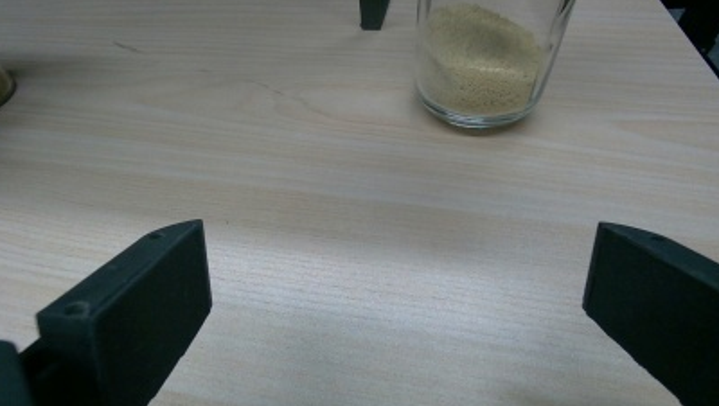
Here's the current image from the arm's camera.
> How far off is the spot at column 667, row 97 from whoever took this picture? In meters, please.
0.170 meters
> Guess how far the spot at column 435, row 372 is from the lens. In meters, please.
0.101 meters
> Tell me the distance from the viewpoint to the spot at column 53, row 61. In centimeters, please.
22.5 centimeters
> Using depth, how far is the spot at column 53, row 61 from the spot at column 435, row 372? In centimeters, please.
26.5 centimeters
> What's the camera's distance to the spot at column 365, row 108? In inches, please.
7.0 inches
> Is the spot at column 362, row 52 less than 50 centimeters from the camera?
Yes
